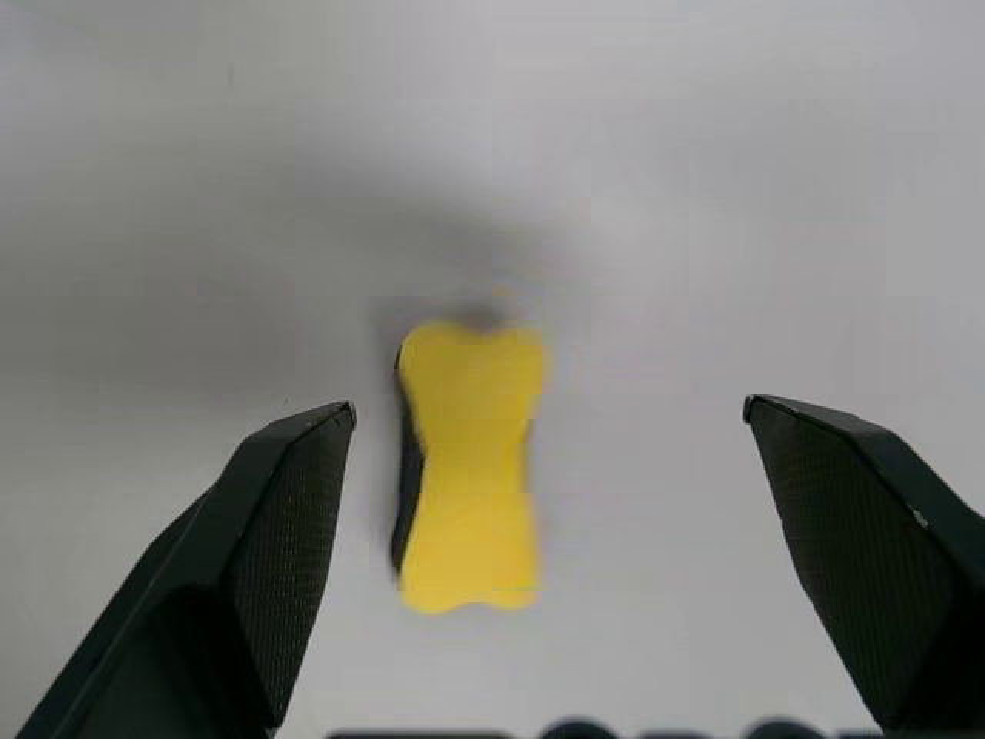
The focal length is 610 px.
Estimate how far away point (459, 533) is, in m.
0.16
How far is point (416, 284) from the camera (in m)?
0.17
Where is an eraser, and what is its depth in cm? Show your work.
Pixel: (465, 464)
Endpoints: (466, 606), (471, 327)
Span in the image = √((471 - 466)² + (606 - 327)²) = 279 px
Physical span ≈ 7.4 cm
Depth = focal length · physical span / span in the image = 610 · 7.4 / 279 = 16.2 cm
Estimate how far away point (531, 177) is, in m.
0.18
